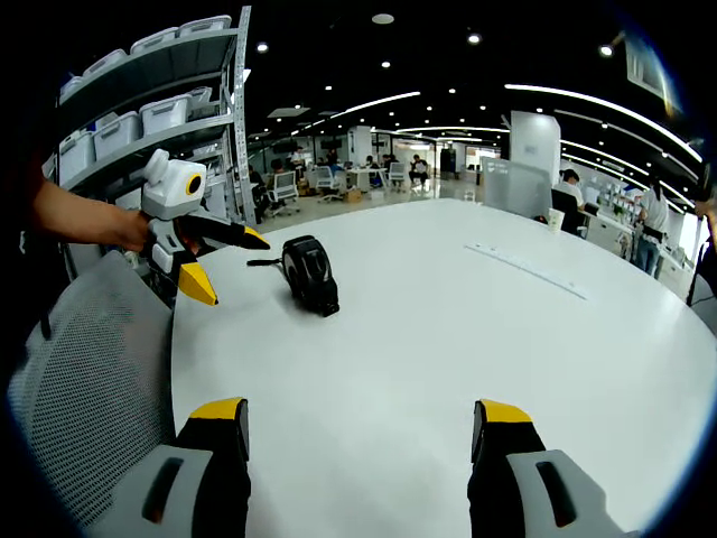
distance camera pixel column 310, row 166 Depth: 4.82 m.
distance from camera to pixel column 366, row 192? Roughly 4.71 m from the viewpoint.
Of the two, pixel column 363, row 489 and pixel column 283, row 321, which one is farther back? It would be pixel column 283, row 321.
